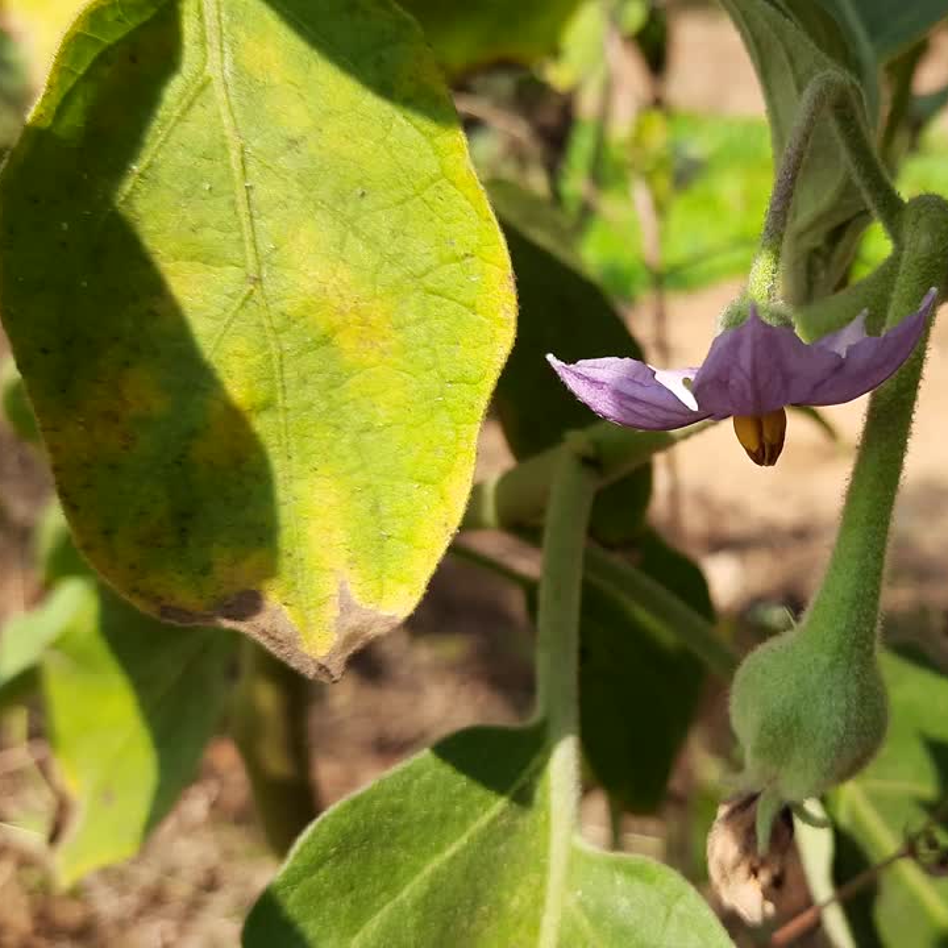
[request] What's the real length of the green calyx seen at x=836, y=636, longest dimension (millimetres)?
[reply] ~64 millimeters
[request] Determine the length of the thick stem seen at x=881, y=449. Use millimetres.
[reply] ~43 millimeters
